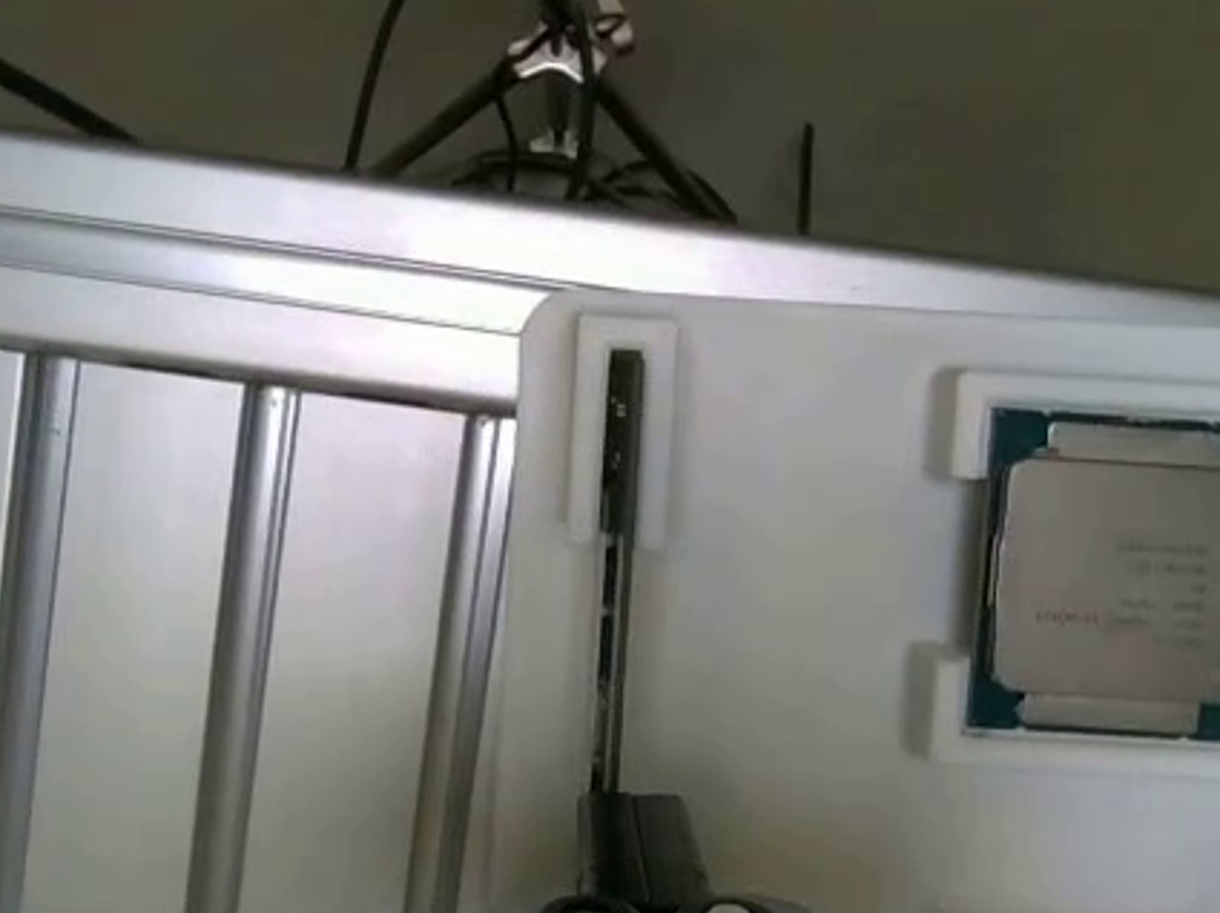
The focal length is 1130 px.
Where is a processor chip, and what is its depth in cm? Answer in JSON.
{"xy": [1123, 523], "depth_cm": 17.8}
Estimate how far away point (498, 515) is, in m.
0.202
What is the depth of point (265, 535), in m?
0.202
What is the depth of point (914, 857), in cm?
19.3
